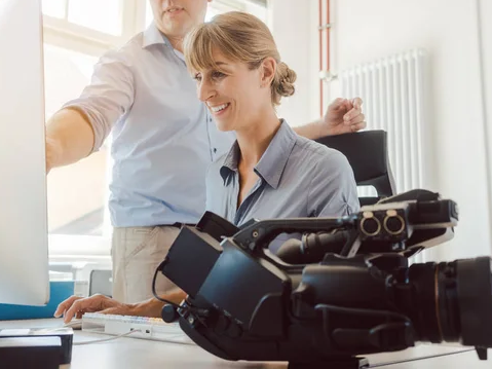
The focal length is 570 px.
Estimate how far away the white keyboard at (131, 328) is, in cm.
94.0
